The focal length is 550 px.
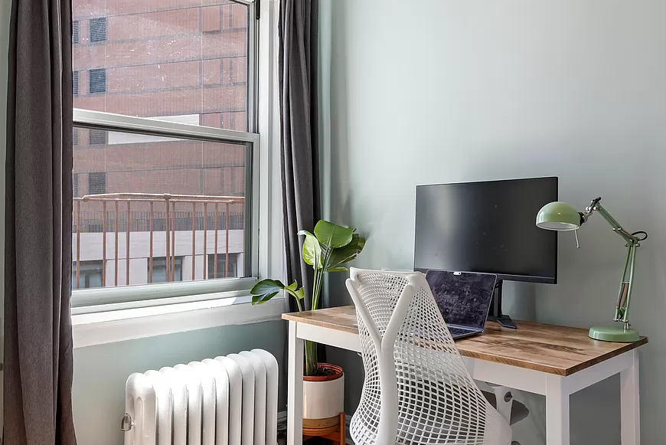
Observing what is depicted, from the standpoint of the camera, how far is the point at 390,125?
2.71 m

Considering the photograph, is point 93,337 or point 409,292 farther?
point 93,337

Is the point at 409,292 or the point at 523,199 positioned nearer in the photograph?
the point at 409,292

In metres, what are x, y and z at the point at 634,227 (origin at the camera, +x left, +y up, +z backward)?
(-1.03, -0.02, -1.86)

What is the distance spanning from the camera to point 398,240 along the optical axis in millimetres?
2666

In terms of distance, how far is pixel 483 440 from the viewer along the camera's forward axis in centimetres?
157

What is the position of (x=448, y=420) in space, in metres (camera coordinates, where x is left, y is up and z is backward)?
(-0.34, -0.58, -1.61)

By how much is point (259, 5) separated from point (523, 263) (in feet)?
6.43

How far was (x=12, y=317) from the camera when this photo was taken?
1.97 metres

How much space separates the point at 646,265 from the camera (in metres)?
1.83

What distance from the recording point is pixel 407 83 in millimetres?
2635

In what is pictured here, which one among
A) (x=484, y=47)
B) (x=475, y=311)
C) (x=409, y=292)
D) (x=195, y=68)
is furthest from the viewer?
(x=195, y=68)

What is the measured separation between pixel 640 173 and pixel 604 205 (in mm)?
162

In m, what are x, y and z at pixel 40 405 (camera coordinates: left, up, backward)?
(1.01, -0.63, -1.95)

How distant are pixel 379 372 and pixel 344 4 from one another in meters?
2.09

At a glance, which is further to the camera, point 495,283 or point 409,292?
point 495,283

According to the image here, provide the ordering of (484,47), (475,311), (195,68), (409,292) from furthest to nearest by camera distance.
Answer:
(195,68)
(484,47)
(475,311)
(409,292)

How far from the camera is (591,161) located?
1974 millimetres

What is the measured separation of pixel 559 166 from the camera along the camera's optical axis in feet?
6.78

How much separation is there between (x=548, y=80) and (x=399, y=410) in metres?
1.35

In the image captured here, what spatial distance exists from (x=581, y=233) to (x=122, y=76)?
2029mm

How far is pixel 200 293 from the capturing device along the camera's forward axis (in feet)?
9.00

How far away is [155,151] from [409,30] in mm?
1314
